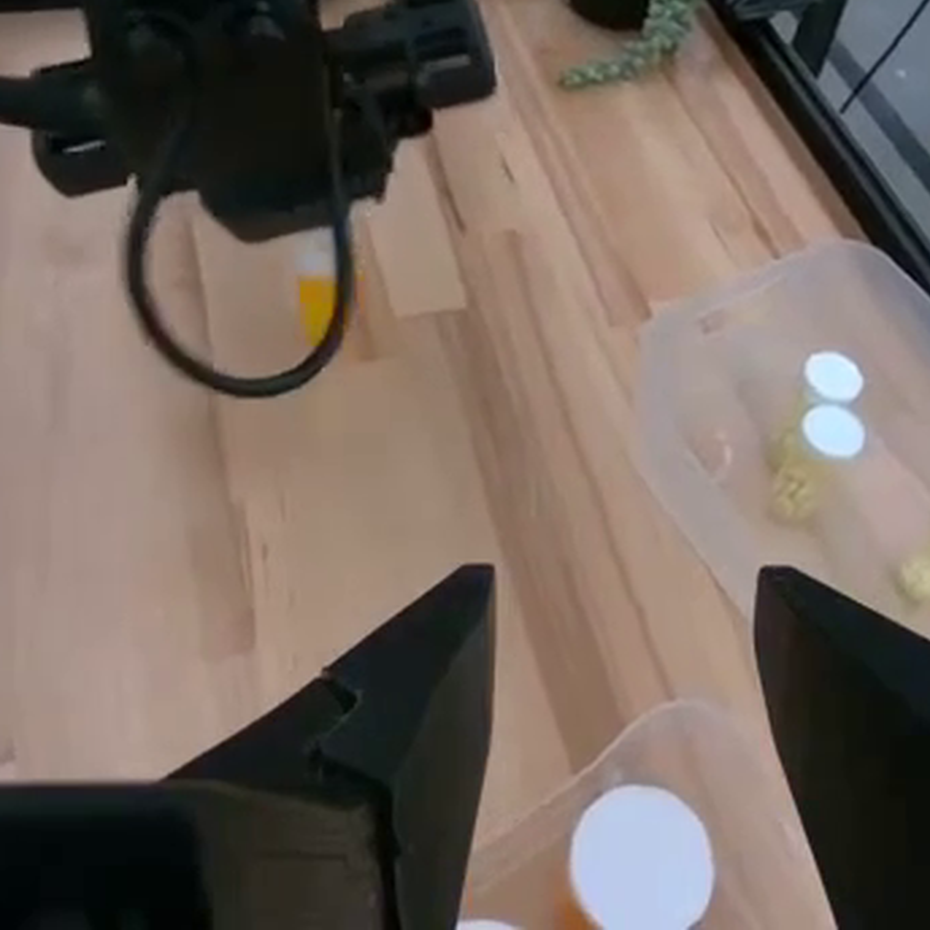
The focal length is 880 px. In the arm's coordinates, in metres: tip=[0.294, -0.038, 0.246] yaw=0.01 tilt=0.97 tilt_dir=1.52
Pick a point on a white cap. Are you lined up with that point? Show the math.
White cap: pixel (642, 839)
Spot straight below the gripper: (521, 904)
Error right in the image ≈ 0.033 m
Error up in the image ≈ 0.010 m
Image right, in the arm's axes = (cos(yaw), sin(yaw)) = (cos(0.01), sin(0.01)) = (1.000, 0.010)
Image up, in the arm's axes = (-sin(yaw), cos(yaw)) = (-0.010, 1.000)
Move = error right × image right + error up × image up = 0.033 × (1.000, 0.010) + 0.010 × (-0.010, 1.000) = (0.033, 0.010) m
New position = tip + move = (0.294, -0.038) + (0.033, 0.010) = (0.327, -0.028) m
Length of the move = √(0.033² + 0.010²) = 0.034 m
Lined up (within 0.02 m)? 0.034 ≥ 0.02, so no
